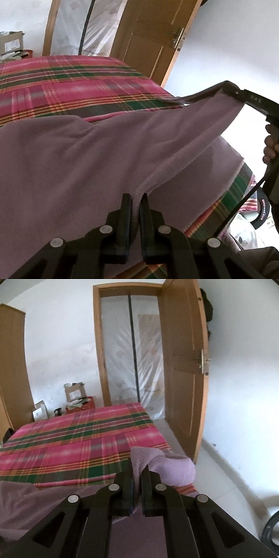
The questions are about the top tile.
Prompt: Guess how far pixel column 35, row 206 is from the lens.
A: 201 mm B: 116 mm
Response: B

Prompt: Judging by depth only, is the bed near column 38, row 90 nearer to the viewer than the big purple cloth near column 38, row 171?
A: Yes B: No
Response: B

Prompt: Tell me which of pixel column 220, row 220 and pixel column 164, row 75 is more distant from the lens.
A: pixel column 164, row 75 B: pixel column 220, row 220
Response: A

Prompt: depth of pixel column 267, row 142
A: 189 mm B: 336 mm C: 107 mm
Response: A

Prompt: the depth at pixel column 31, row 90?
A: 55 mm B: 95 mm C: 292 mm D: 167 mm
Response: C

Prompt: What is the distance between the camera and pixel column 81, row 158?
A: 170 mm B: 371 mm C: 808 mm
Response: A

Prompt: Distance of pixel column 63, row 125 from the lens?
A: 187 mm B: 109 mm C: 322 mm D: 63 mm
Response: A

